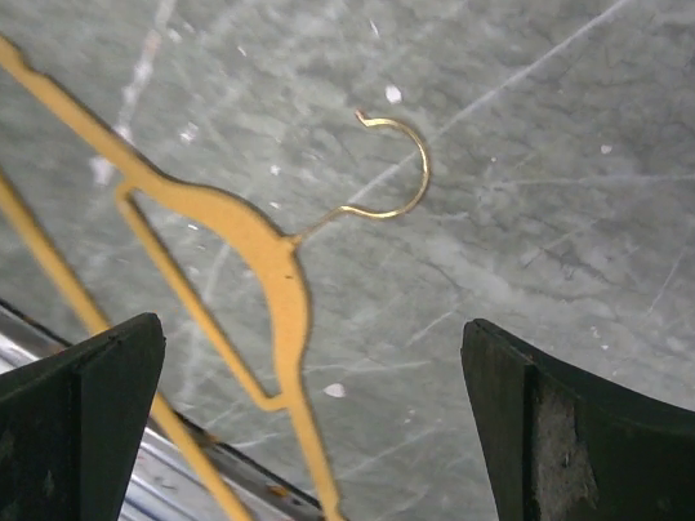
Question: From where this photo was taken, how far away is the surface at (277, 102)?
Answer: About 9.7 in.

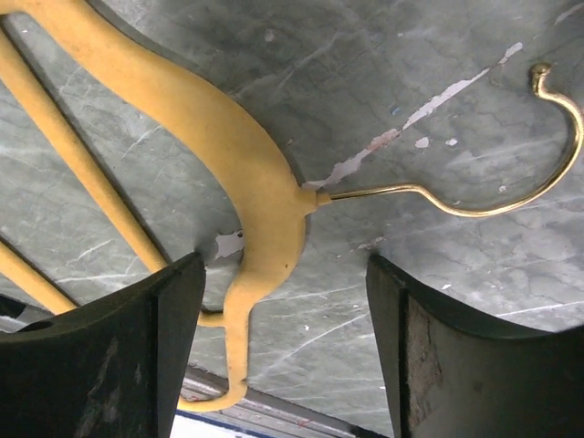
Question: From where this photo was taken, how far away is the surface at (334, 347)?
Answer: About 8.2 in.

